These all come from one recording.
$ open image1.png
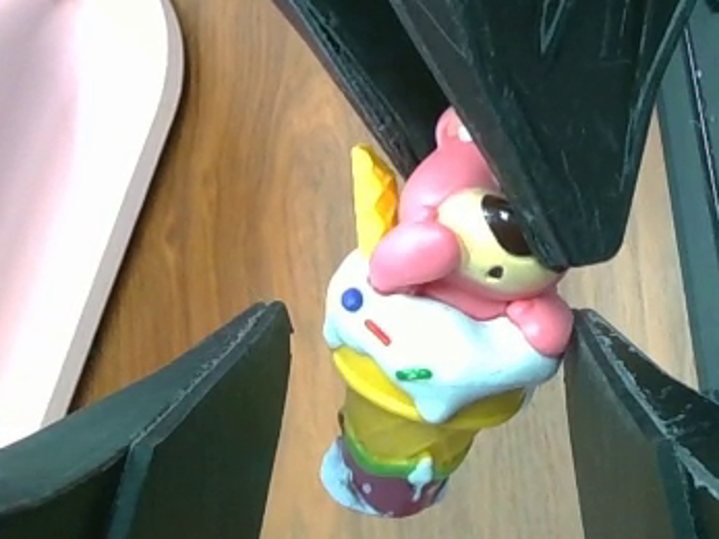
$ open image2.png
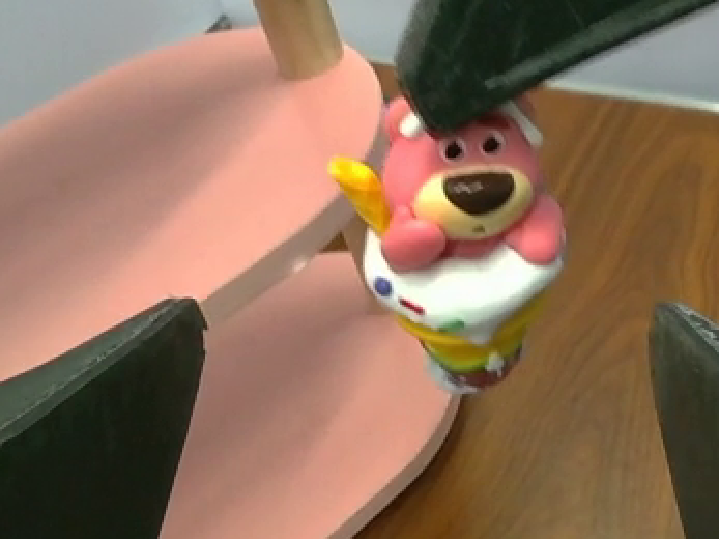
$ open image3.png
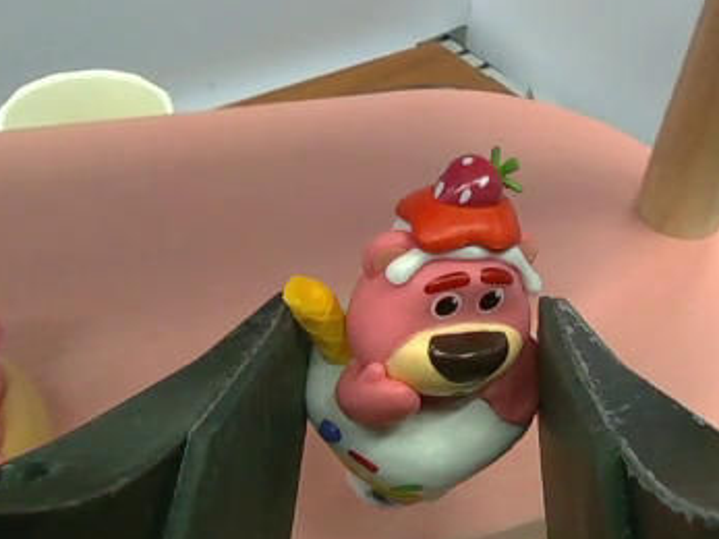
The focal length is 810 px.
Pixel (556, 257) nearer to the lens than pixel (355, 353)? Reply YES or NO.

NO

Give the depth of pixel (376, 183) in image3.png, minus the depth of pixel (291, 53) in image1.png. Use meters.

-0.161

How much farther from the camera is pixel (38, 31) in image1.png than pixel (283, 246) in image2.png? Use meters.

0.177

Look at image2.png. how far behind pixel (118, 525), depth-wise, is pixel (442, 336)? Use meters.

0.039

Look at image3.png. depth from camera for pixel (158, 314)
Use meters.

0.228

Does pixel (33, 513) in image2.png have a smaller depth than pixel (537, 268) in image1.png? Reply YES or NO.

YES

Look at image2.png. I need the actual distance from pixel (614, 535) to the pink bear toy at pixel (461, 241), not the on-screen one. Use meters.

0.281

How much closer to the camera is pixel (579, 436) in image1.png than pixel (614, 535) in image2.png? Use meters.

0.255

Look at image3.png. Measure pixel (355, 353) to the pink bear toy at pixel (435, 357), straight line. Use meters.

0.014

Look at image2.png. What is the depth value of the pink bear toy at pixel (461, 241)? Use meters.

0.150

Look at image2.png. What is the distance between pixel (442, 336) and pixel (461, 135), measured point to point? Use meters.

0.041

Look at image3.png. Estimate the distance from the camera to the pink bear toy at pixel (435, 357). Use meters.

0.117

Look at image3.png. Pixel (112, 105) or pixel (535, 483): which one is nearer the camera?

pixel (535, 483)

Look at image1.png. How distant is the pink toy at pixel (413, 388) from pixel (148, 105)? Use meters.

0.340

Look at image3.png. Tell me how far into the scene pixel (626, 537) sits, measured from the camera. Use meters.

0.069

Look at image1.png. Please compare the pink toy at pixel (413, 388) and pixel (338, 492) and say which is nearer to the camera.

pink toy at pixel (413, 388)

